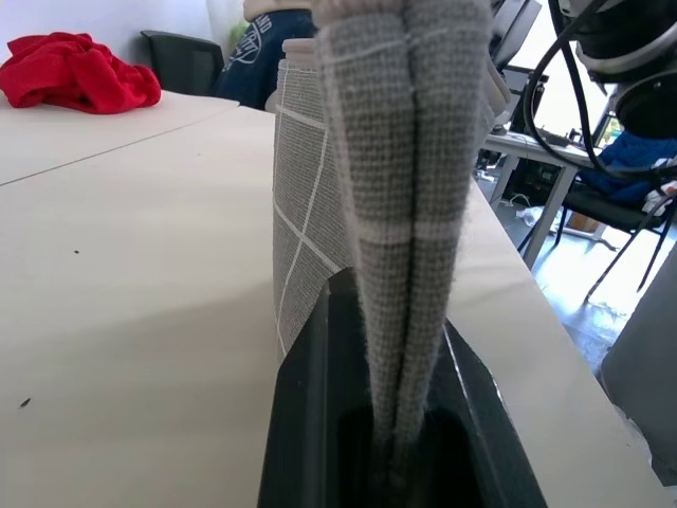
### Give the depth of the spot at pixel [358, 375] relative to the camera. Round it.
about 6 centimeters

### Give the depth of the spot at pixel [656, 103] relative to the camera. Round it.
about 28 centimeters

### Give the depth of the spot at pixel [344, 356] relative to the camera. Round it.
about 6 centimeters

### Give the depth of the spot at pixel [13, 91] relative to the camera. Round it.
about 45 centimeters

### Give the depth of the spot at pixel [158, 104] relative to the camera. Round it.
about 61 centimeters

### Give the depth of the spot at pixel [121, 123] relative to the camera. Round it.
about 47 centimeters

